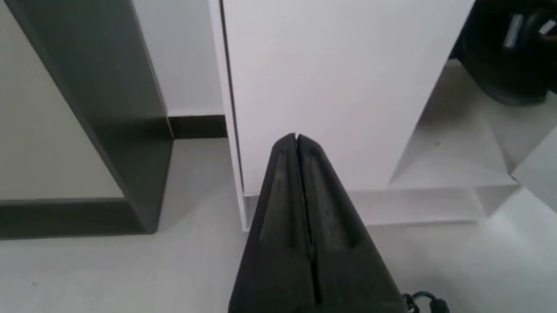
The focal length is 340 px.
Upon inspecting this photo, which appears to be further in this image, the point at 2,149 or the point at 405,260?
the point at 405,260

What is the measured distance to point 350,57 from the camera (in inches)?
14.57

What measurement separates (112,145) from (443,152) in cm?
55.9

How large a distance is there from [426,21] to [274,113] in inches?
7.61

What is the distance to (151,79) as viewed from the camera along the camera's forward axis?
2.205 feet

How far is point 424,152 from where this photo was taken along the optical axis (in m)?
0.613

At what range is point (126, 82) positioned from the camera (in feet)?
1.794

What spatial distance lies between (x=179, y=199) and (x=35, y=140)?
0.321 metres

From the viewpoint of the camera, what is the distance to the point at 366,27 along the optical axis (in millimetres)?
344

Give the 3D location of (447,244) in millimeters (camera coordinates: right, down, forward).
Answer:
(331, 174, 660)

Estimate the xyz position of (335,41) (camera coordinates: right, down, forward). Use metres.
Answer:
(0.059, -0.120, 0.353)

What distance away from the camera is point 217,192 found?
72.5 centimetres

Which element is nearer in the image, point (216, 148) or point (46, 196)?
point (46, 196)

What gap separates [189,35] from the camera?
62.7 cm

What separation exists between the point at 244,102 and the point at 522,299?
23.72 inches

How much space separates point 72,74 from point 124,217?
355 millimetres

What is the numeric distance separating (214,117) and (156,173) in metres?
0.189

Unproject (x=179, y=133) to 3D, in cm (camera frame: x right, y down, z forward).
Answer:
(-23.9, -5.4, 80.3)

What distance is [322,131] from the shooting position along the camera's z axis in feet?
1.496

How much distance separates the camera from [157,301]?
1.905ft
